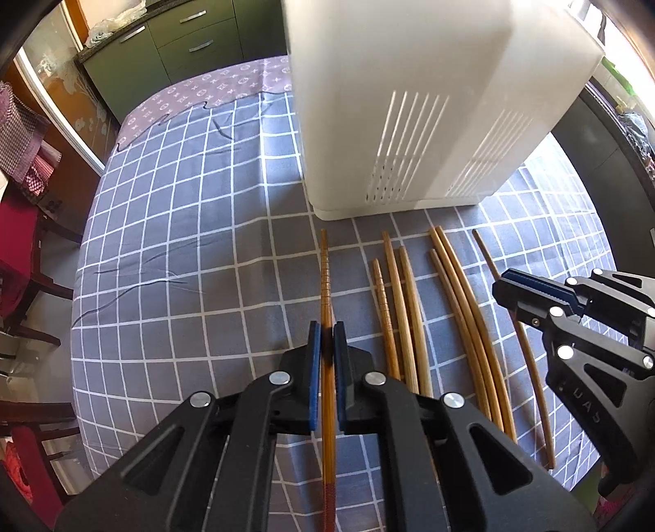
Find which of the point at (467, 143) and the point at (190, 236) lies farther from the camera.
The point at (190, 236)
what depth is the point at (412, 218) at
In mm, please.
160 millimeters
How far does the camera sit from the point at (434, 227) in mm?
156 millimeters
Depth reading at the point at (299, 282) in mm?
146 millimeters
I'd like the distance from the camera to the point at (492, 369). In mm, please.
124 millimeters
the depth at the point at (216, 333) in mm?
136 millimeters
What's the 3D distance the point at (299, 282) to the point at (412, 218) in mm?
86 millimeters
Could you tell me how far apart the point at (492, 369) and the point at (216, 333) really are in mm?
173 millimeters
